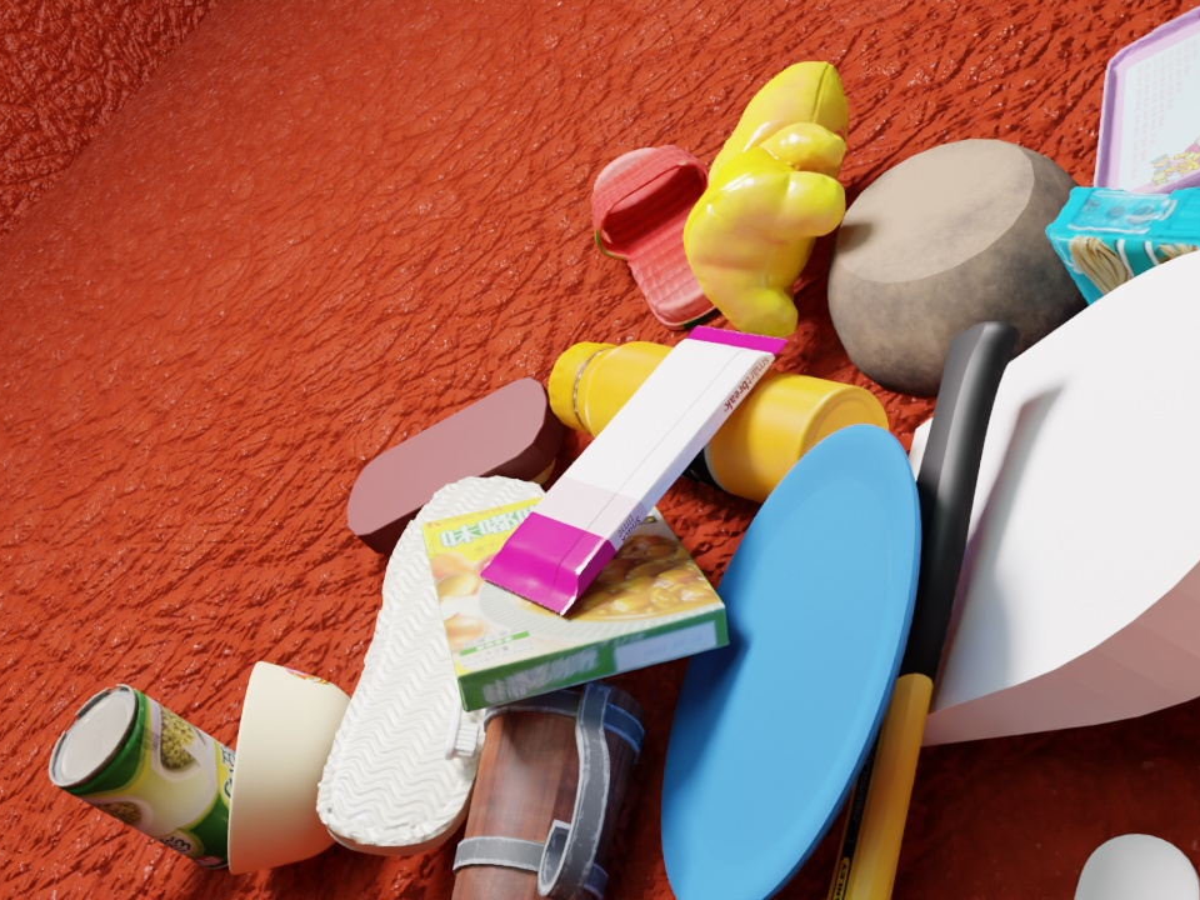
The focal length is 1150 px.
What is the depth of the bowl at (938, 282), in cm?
66.5
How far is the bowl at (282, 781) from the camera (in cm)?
66.6
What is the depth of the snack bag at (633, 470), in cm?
60.7
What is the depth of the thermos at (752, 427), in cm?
69.5
